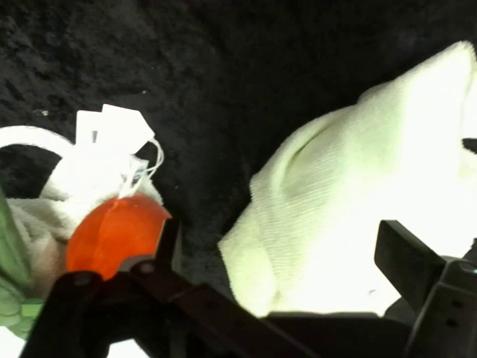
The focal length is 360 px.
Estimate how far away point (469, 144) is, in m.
0.28
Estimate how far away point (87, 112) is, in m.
0.27
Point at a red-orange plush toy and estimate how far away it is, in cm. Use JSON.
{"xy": [118, 232], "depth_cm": 21.6}
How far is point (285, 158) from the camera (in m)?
0.25
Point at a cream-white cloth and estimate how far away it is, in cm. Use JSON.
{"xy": [376, 163], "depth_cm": 23.7}
